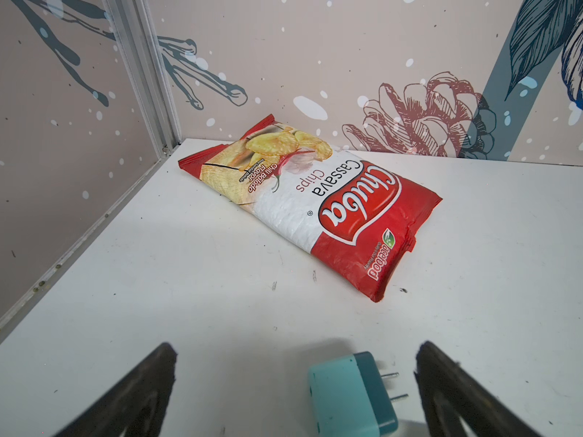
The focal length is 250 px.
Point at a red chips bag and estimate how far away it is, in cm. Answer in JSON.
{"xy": [350, 211], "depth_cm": 24.9}
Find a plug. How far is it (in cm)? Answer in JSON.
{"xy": [352, 407], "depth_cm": 14.3}
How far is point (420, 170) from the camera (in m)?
0.38
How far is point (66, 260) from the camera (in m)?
0.31
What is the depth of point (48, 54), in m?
0.28
